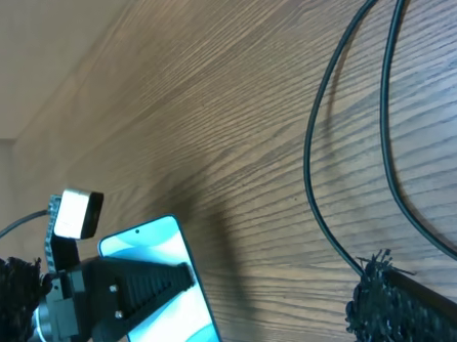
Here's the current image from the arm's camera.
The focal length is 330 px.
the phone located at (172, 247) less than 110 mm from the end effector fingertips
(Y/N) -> N.
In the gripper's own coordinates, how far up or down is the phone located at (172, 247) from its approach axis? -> Down: 121 mm.
